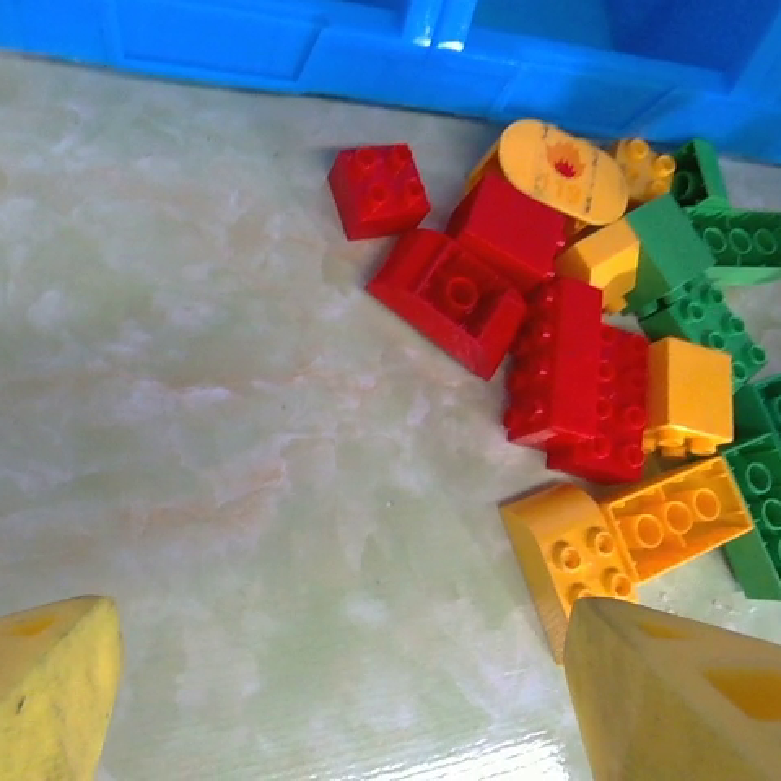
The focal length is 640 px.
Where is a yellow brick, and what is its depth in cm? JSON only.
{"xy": [690, 375], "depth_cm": 25.9}
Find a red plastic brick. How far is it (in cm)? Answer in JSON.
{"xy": [376, 183], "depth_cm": 25.3}
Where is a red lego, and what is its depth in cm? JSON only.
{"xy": [514, 231], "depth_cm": 25.3}
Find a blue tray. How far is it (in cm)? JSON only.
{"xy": [752, 77], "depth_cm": 26.9}
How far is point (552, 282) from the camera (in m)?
0.26
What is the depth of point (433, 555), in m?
0.24
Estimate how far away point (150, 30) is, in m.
0.22
